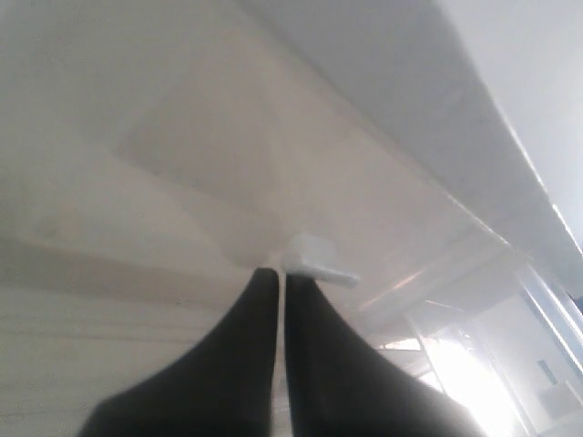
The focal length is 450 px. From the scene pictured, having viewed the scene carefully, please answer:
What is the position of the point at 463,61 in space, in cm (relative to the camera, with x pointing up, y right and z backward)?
(2.1, 2.7, -7.1)

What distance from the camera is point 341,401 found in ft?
0.197

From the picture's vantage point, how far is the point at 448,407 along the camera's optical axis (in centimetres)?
5.7

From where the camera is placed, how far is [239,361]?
0.072m

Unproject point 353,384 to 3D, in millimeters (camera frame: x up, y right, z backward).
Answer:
(-26, 9, -64)

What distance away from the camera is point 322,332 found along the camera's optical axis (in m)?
0.083

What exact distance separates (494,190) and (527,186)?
0.014 meters

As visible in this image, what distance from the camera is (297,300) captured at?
97 millimetres

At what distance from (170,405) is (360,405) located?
0.024 m

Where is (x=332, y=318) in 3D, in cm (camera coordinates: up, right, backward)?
(-2.4, 0.8, -8.9)

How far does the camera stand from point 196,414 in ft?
0.176

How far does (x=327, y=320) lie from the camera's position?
88mm

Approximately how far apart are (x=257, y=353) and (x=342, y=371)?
0.054ft

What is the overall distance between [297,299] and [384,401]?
40 millimetres

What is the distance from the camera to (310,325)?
0.086 meters

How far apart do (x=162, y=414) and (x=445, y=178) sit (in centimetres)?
8.6

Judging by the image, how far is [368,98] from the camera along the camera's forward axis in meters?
0.070
